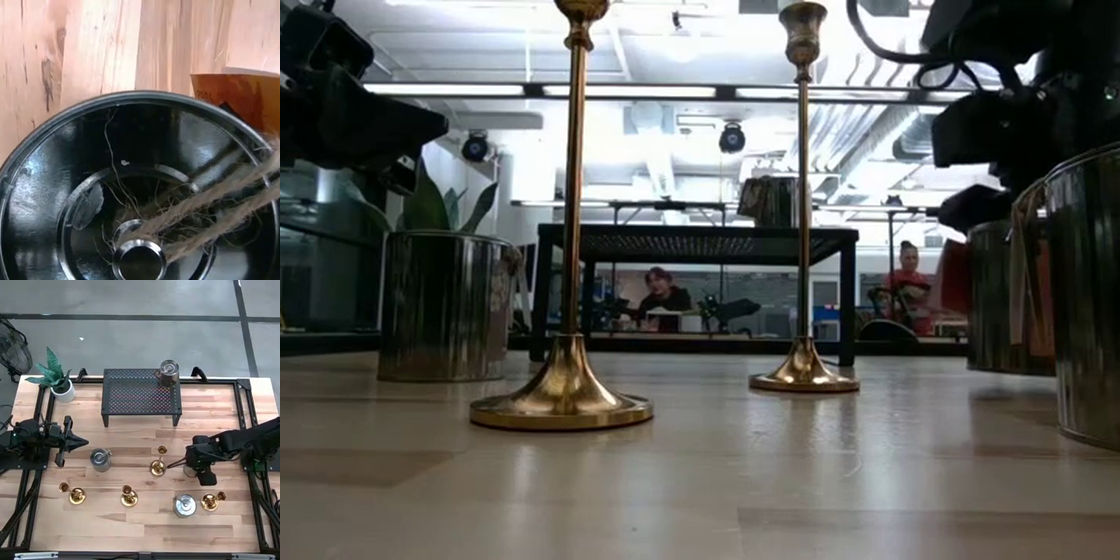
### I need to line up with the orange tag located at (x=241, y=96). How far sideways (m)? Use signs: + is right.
0.033

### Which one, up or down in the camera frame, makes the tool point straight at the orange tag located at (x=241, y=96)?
up

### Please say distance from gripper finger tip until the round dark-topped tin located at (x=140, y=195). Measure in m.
0.040

